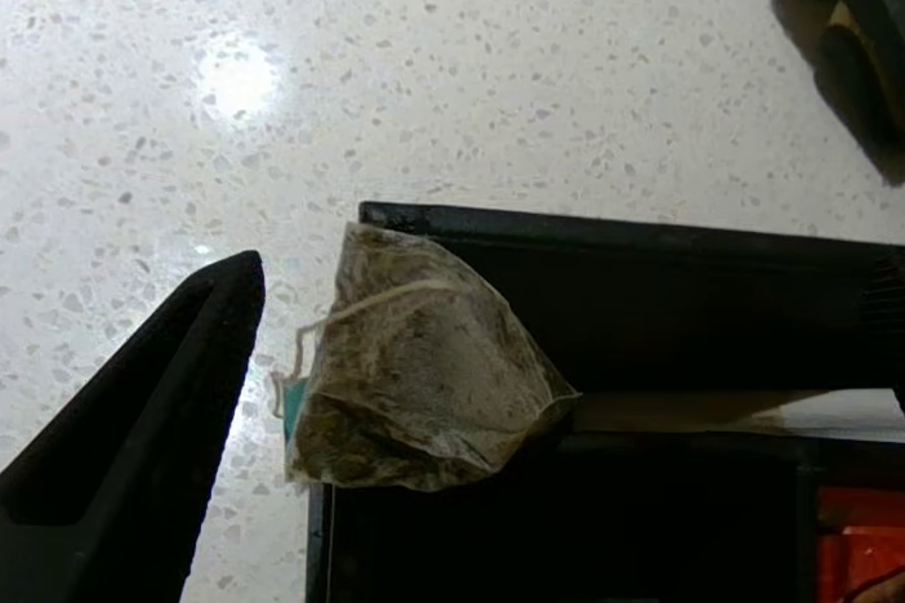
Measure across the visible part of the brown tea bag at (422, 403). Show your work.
Physical size ≈ 3.5 cm
Opposite edges: (386, 486), (479, 274)
Apparent size = √((479 - 386)² + (486 - 274)²) = 232 px
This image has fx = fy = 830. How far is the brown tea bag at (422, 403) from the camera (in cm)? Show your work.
Distance = focal length × physical size / apparent size = 830 × 3.5 / 232 = 12.5 cm
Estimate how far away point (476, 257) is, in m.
0.14
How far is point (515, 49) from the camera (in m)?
0.27
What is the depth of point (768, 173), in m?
0.27
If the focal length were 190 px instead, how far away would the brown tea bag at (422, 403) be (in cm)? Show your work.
Distance = focal length × physical size / apparent size = 190 × 3.5 / 232 = 2.9 cm
